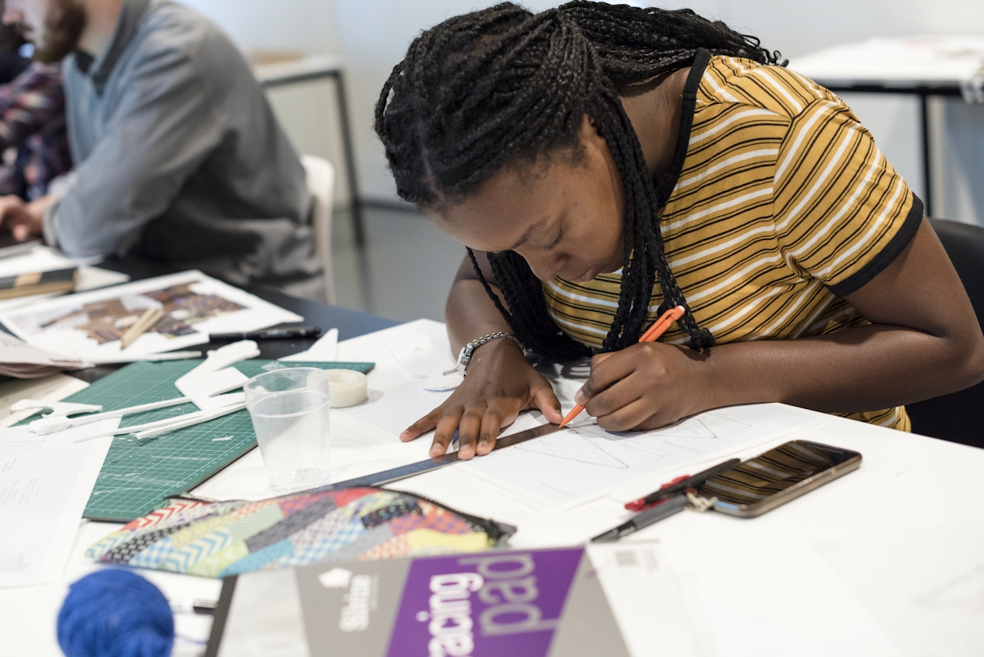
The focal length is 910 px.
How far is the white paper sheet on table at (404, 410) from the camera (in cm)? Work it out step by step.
Edge pixels: (344, 411), (451, 391)
True span ≈ 14.0 cm
Span in pixels = √((451 − 344)² + (411 − 391)²) = 109 px
Depth = focal length × true span ÷ span in pixels = 910 × 14.0 ÷ 109 = 116.9 cm
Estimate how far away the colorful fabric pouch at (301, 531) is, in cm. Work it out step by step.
Edge pixels: (87, 553), (509, 526)
True span ≈ 37.1 cm
Span in pixels = √((509 − 87)² + (553 − 526)²) = 423 px
Depth = focal length × true span ÷ span in pixels = 910 × 37.1 ÷ 423 = 79.8 cm
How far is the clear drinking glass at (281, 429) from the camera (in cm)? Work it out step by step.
Edge pixels: (286, 368), (286, 492)
True span ≈ 13.3 cm
Span in pixels = 492 − 368 = 124 px
Depth = focal length × true span ÷ span in pixels = 910 × 13.3 ÷ 124 = 97.6 cm
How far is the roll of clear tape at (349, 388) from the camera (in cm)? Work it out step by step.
Edge pixels: (329, 388), (367, 388)
True span ≈ 4.9 cm
Span in pixels = 367 − 329 = 38 px
Depth = focal length × true span ÷ span in pixels = 910 × 4.9 ÷ 38 = 117.3 cm
